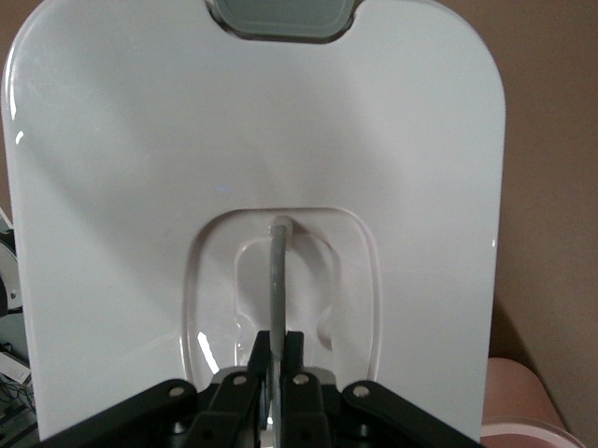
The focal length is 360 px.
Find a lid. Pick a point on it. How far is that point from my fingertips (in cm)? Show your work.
Where the fingertips would meet: at (279, 364), depth ≈ 16.4 cm
Lid: at (141, 168), depth ≈ 16.0 cm
Ahead = object depth - fingertip depth = 16.0 - 16.4 = -0.4 cm
Right of the fingertips ≈ -6.1 cm
Down from the fingertips ≈ -8.9 cm
Total distance = √(ahead² + right² + down²) = √((-0.4)² + (-6.1)² + (-8.9)²) = 10.8 cm
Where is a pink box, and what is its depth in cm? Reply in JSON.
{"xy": [523, 401], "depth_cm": 35.8}
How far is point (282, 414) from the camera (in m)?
0.095
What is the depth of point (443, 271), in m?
0.188
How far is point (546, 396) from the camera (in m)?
0.400
